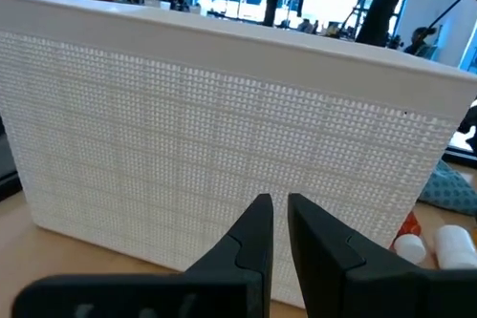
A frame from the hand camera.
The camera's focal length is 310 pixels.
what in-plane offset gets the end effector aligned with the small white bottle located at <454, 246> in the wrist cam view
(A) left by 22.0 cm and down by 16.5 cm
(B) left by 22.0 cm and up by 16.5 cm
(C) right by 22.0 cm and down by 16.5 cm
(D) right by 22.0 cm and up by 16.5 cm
C
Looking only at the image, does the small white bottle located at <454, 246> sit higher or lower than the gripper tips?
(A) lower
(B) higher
A
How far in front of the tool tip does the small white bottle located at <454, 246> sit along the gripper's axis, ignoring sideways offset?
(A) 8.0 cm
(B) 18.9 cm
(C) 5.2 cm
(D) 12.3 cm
B
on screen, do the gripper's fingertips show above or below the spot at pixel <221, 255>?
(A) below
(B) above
B
